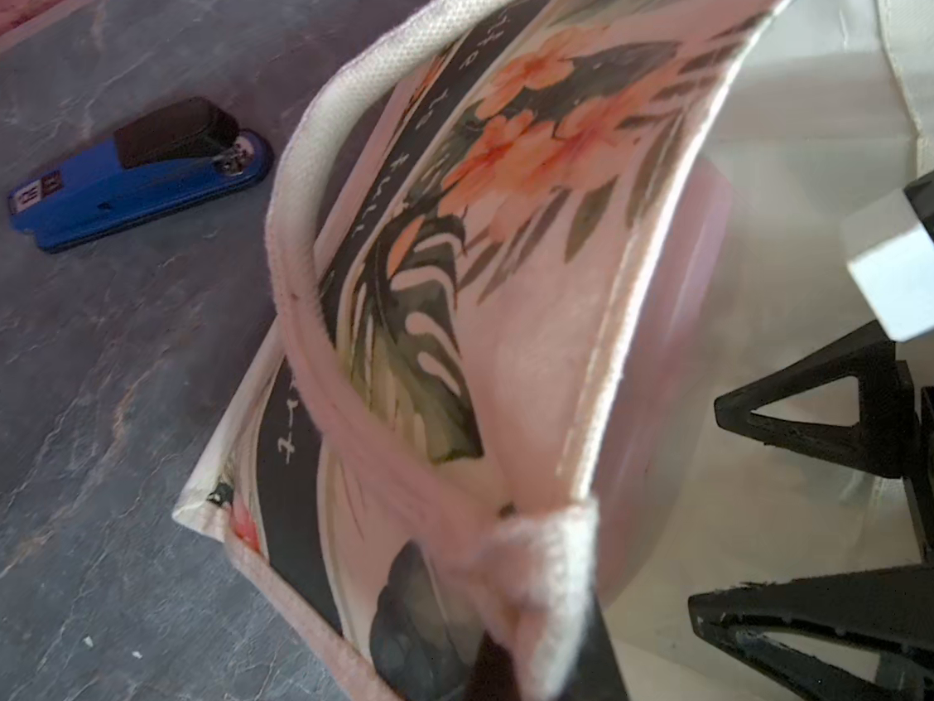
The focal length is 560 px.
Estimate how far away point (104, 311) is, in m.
0.368
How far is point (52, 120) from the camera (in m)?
0.398
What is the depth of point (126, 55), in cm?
41.3
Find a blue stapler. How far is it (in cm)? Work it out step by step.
Location: (180, 157)
Edges: (121, 128), (152, 219)
Span in the image = √((152 − 121)² + (219 − 128)²) = 96 px
Actual span ≈ 6.0 cm
Distance = focal length × actual span / span in the image = 560 × 6.0 / 96 = 35.0 cm
